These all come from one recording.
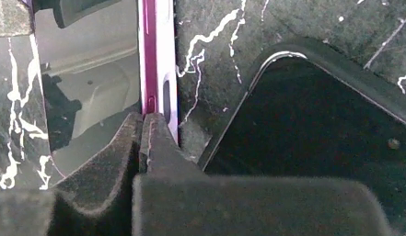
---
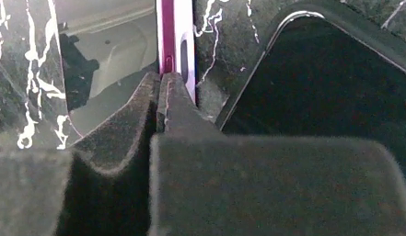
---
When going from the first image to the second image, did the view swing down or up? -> Down.
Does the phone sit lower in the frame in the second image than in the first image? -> No.
